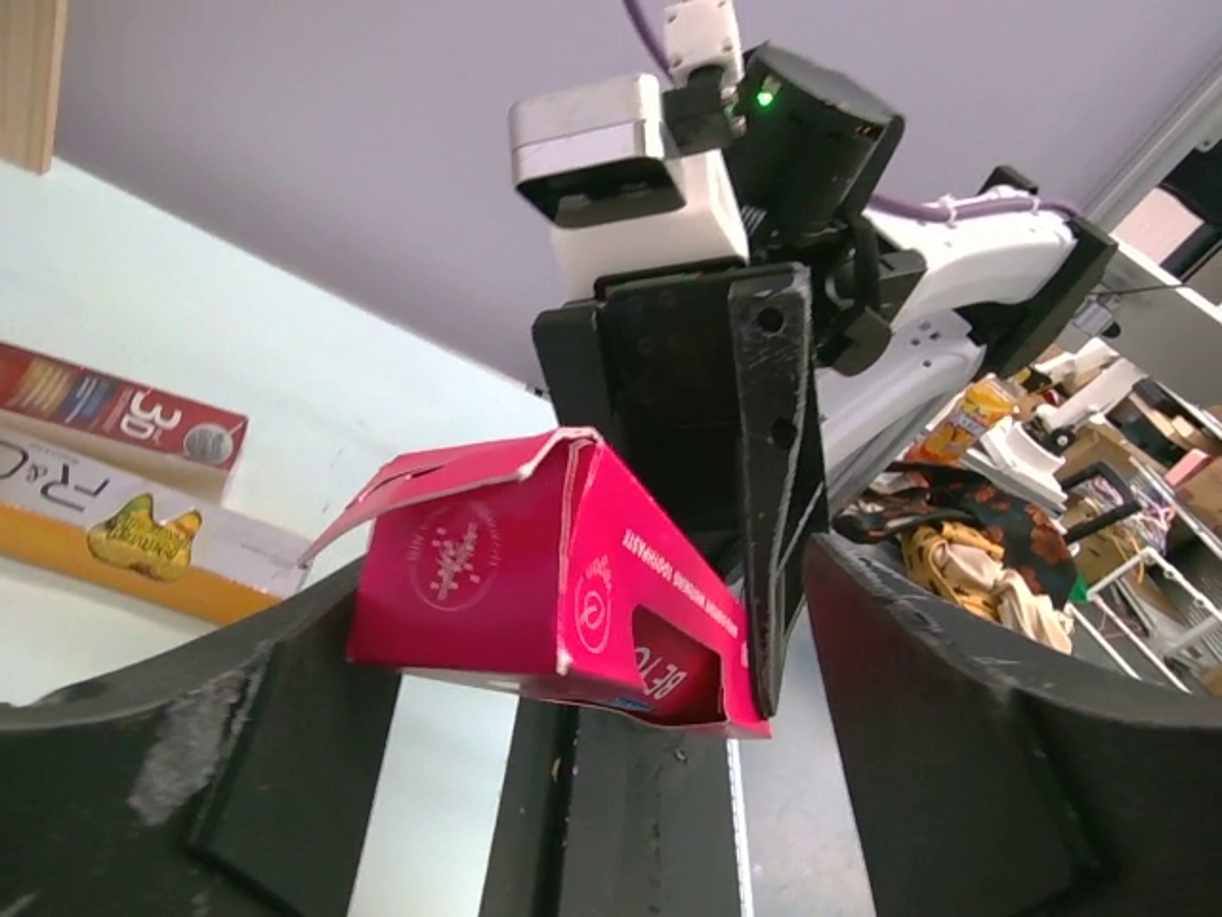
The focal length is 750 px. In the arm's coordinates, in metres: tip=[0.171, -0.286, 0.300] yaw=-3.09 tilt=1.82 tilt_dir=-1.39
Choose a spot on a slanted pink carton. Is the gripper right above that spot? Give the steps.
Slanted pink carton: at (527, 574)
Going straight down, the gripper lands at: (608, 552)
Error right in the picture ≈ -0.023 m
Error up in the picture ≈ -0.039 m
Picture right, in the arm's axes = (cos(yaw), sin(yaw)) = (cos(-3.09), sin(-3.09)) = (-0.999, -0.052)
Picture up, in the arm's axes = (-sin(yaw), cos(yaw)) = (0.052, -0.999)
Move = error right × picture right + error up × picture up = -0.023 × (-0.999, -0.052) + (-0.039) × (0.052, -0.999) = (0.021, 0.040) m
New position = tip + move = (0.171, -0.286) + (0.021, 0.040) = (0.192, -0.246) m
Distance to move = √(0.021² + 0.040²) = 0.045 m
Lined up (within 0.02 m)? 0.045 ≥ 0.02, so no
